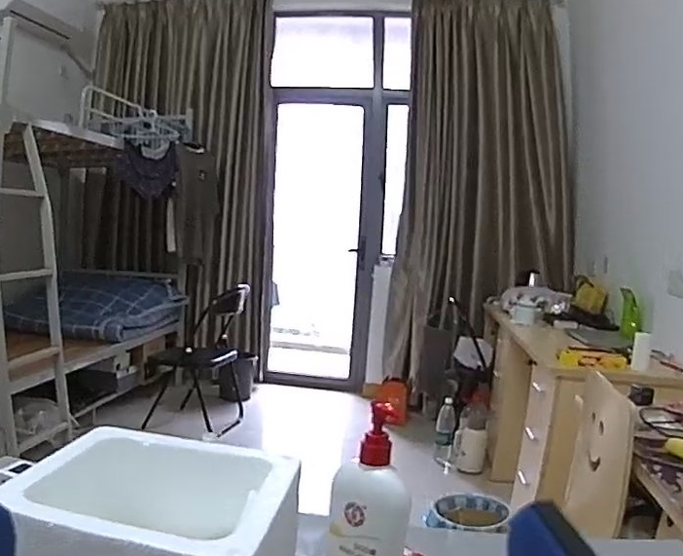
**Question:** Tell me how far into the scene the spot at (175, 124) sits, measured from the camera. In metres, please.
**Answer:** Roughly 3.46 m.

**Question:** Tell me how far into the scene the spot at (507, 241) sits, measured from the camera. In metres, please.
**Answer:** Roughly 3.67 m.

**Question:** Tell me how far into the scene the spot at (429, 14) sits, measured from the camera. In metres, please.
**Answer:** Roughly 3.69 m.

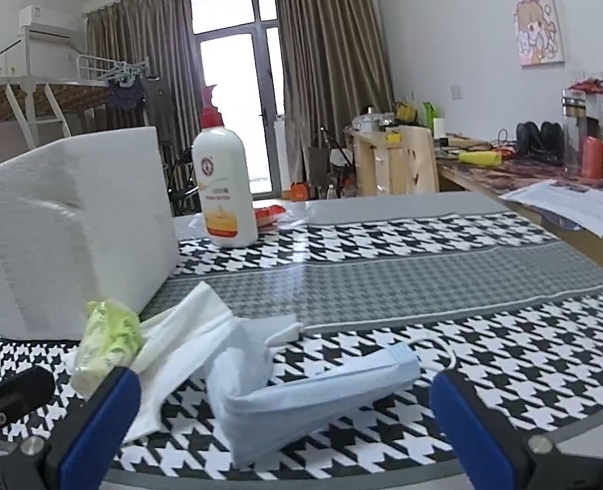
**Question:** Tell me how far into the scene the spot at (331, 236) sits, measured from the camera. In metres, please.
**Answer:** Roughly 0.42 m.

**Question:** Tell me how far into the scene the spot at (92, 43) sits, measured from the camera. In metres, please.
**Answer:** Roughly 3.13 m.

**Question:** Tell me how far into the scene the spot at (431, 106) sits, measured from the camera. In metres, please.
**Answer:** Roughly 2.29 m.

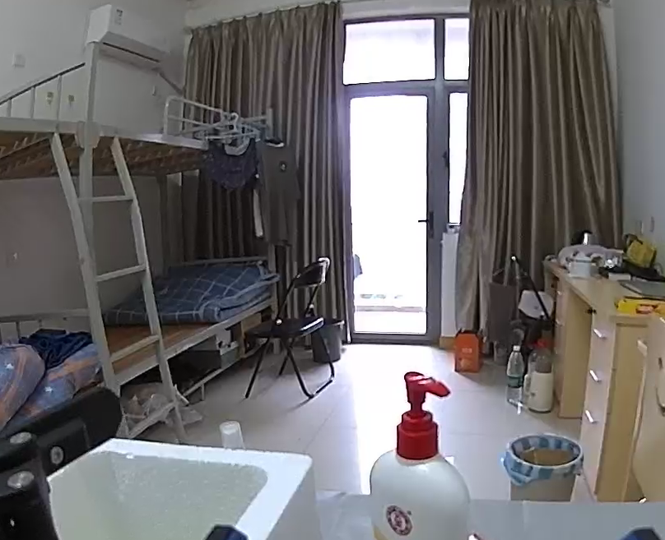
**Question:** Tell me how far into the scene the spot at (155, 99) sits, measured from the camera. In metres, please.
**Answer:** Roughly 3.73 m.

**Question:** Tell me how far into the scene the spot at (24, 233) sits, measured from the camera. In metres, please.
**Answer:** Roughly 2.59 m.

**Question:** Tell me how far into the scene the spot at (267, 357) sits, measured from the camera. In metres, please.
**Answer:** Roughly 3.51 m.

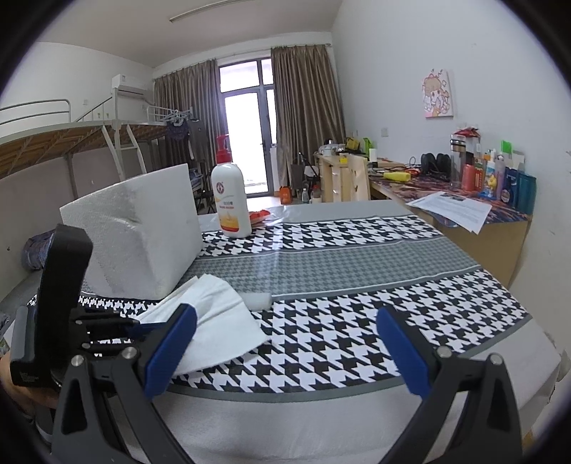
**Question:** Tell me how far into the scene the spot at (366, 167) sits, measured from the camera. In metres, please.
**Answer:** Roughly 0.82 m.

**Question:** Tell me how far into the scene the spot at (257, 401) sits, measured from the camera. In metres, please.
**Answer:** Roughly 0.13 m.

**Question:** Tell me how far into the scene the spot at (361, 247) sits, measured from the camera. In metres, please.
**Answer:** Roughly 0.34 m.

